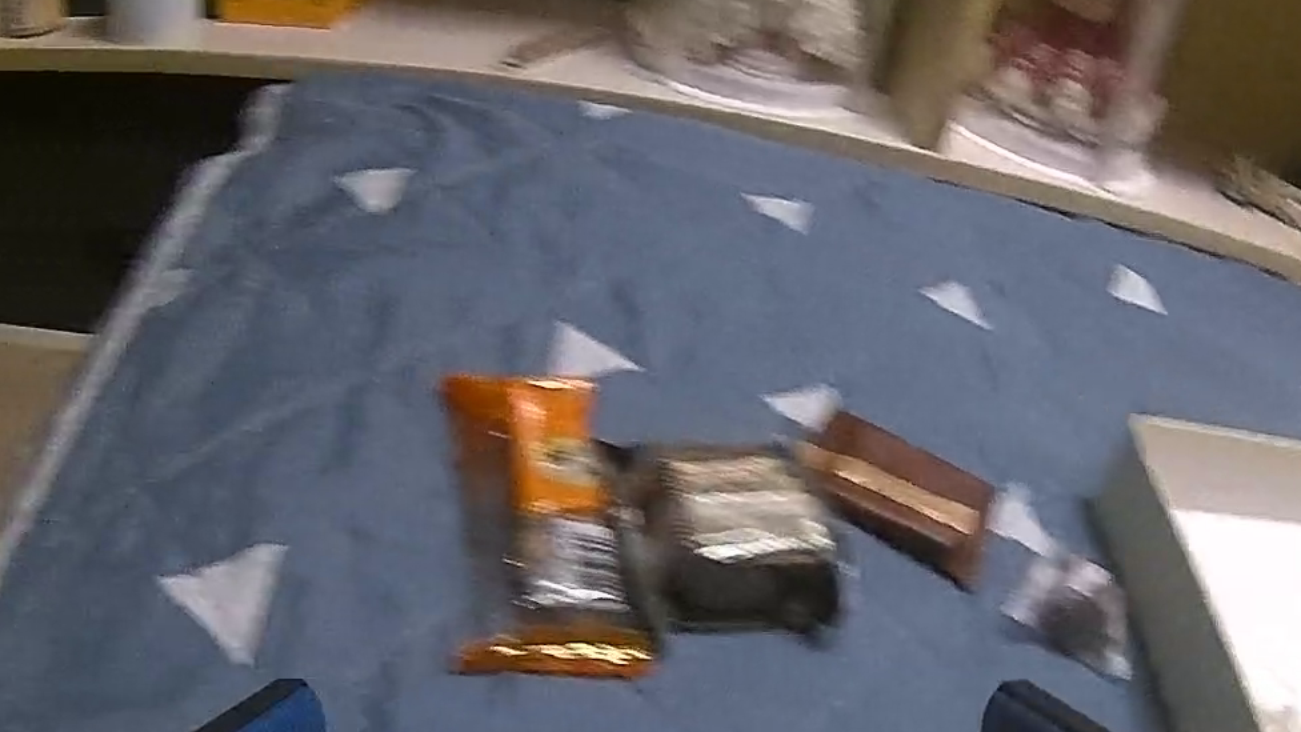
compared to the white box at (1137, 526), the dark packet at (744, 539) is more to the left in this shot.
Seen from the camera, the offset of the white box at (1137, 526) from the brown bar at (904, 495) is 11 centimeters to the right, 1 centimeter down and 0 centimeters forward.
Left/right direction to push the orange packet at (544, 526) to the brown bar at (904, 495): right.
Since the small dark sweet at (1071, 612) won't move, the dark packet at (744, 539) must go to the right in the image to meet it.
